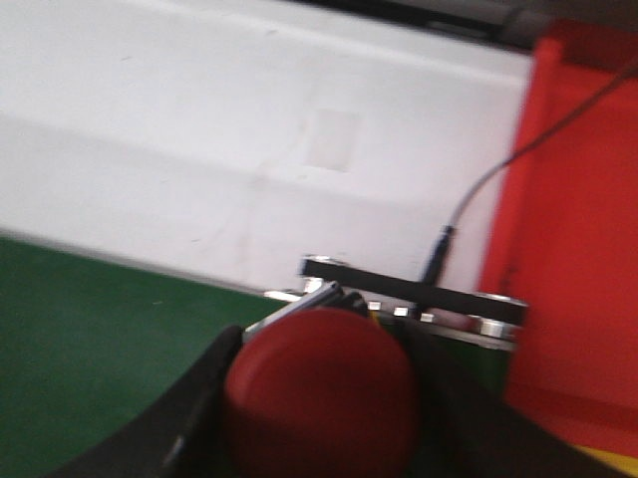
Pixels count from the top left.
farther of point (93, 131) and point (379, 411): Point (93, 131).
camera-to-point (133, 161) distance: 32.1 centimeters.
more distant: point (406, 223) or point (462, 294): Point (406, 223).
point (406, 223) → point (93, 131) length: 21.4 centimeters.
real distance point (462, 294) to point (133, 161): 22.2 centimeters.
